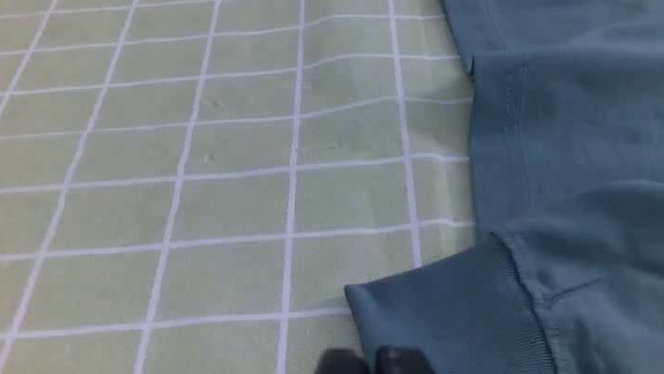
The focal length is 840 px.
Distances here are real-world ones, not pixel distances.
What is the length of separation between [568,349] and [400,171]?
4.23 inches

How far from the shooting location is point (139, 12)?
0.475m

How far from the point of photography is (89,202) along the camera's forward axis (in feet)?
1.150

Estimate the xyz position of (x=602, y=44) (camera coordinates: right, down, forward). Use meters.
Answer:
(0.129, -0.068, 0.401)

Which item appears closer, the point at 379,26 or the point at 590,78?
the point at 590,78

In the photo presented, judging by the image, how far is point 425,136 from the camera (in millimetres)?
360

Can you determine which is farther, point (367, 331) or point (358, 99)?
point (358, 99)

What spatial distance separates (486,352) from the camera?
26.8 centimetres

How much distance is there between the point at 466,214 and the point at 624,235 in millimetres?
57

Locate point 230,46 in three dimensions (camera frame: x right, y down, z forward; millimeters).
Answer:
(-52, -72, 436)

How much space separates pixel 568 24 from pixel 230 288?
225 mm

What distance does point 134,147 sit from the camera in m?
0.377

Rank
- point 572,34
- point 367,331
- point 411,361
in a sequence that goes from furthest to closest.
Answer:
point 572,34, point 367,331, point 411,361

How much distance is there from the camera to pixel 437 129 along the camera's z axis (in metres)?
0.363

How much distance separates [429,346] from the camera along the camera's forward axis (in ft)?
0.894

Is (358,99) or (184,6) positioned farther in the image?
(184,6)

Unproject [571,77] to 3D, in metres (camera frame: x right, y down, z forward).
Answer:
(0.109, -0.050, 0.383)

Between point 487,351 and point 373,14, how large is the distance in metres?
0.230

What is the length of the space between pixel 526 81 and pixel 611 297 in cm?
13.2

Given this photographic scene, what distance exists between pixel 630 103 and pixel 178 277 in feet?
0.671

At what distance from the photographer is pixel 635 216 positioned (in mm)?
308

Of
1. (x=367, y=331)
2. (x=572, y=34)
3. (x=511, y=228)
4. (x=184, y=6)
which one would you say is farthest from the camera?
(x=184, y=6)

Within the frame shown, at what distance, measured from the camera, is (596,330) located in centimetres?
27.3
